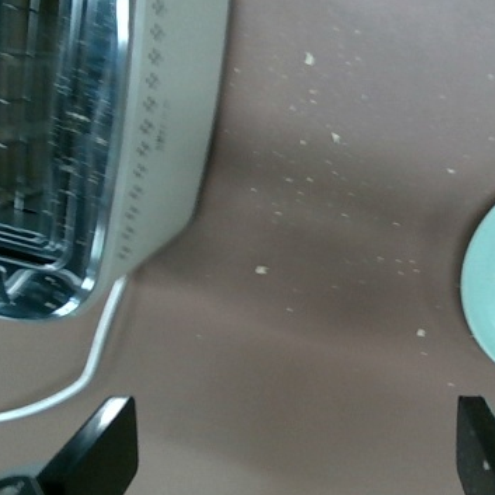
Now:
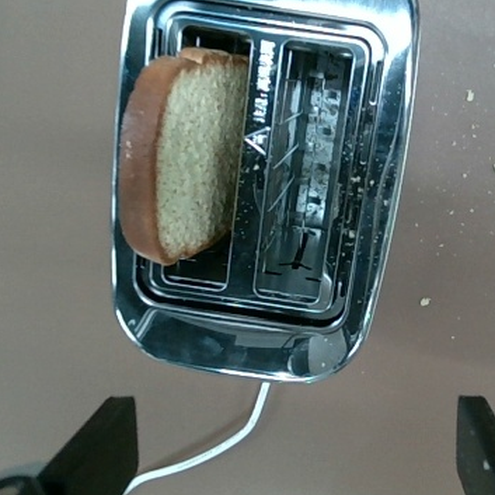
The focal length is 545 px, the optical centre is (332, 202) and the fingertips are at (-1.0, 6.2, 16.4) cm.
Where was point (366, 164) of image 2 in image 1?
[78, 99]
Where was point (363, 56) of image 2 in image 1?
out of view
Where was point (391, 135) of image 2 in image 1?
[101, 70]
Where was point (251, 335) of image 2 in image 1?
out of view
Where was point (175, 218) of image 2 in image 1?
out of view
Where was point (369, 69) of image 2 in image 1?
out of view
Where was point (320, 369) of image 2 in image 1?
[44, 308]
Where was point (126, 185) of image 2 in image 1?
out of view
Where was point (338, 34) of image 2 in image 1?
out of view
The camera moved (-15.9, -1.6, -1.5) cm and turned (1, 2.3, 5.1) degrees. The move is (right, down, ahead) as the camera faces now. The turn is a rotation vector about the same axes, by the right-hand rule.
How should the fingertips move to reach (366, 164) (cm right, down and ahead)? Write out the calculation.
Same point in image 1: (78, 99)
Lens distortion: small
With the camera's turn undone = (78, 99) rotated by (-1, -2.3, -5.1) degrees = (44, 131)
Disparity in x = 44 - 366 = -322 px
Pixels from centre = 44 - 332 = -288 px
Depth = (focal length * move right - pixels from centre * move ahead) / disparity = (545 * (-15.9) - (-288) * (-1.5)) / (-322) = (-8665.5 - 432) / (-322) = -9097.5 / (-322) = 28.3 cm
Right of the camera = (x - centre x) * depth / focal length = (366 - 332) * 28.3 / 545 = 1.8 cm
Down from the camera = (y - centre y) * depth / focal length = (164 - 202) * 28.3 / 545 = -2.0 cm
From the fingertips = (right, down, depth) - fingertips = (1.8, -2.0, 28.3) - (-1.0, 6.2, 16.4) = (2.8, -8.2, 11.9) cm
Would closing now pinch that exact spot? no
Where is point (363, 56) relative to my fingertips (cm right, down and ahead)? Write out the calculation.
Same point in image 1: out of view, so can't triangulate
Depth: about 27.0 cm
Right of the camera = (x - centre x) * depth / focal length = (363 - 332) * 27.0 / 545 = 1.5 cm
Down from the camera = (y - centre y) * depth / focal length = (56 - 202) * 27.0 / 545 = -7.2 cm
From the fingertips = (right, down, depth) - fingertips = (1.5, -7.2, 27.0) - (-1.0, 6.2, 16.4) = (2.5, -13.4, 10.6) cm
Would closing now pinch that exact spot? no
